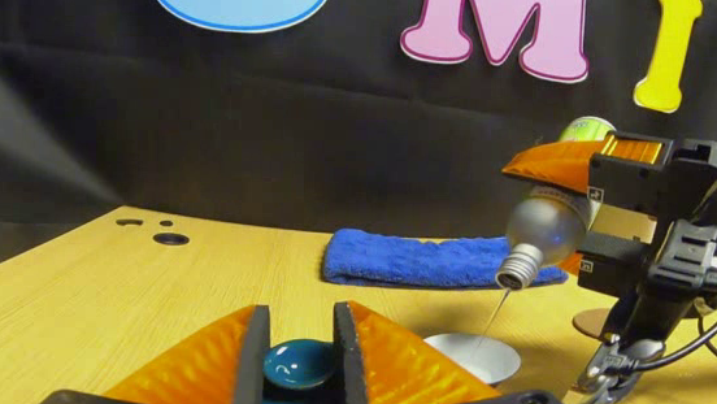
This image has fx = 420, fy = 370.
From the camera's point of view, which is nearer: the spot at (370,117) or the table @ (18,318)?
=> The table @ (18,318)
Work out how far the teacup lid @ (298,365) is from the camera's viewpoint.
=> Approx. 0.121 m
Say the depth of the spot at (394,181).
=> Approx. 0.672 m
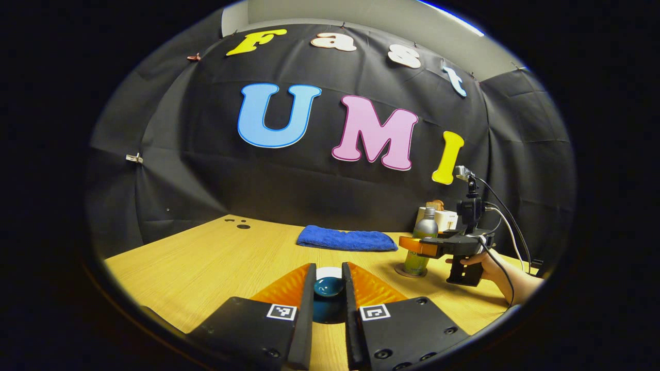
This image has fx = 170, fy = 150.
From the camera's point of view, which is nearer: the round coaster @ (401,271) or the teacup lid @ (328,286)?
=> The teacup lid
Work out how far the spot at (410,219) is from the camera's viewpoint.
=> Approx. 0.715 m
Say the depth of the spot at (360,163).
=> Approx. 0.638 m
